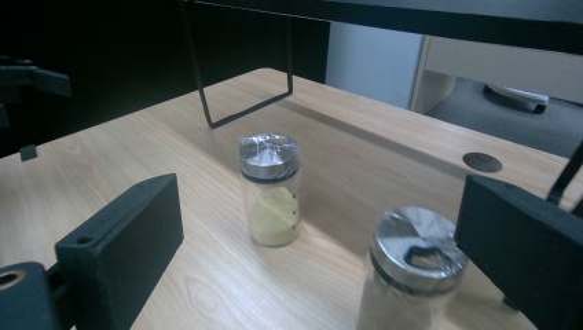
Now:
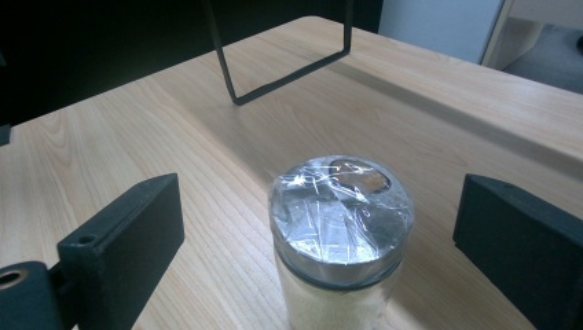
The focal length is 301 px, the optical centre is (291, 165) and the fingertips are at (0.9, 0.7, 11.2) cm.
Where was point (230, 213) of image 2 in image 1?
[212, 190]
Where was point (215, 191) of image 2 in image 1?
[201, 179]
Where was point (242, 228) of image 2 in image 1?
[221, 197]
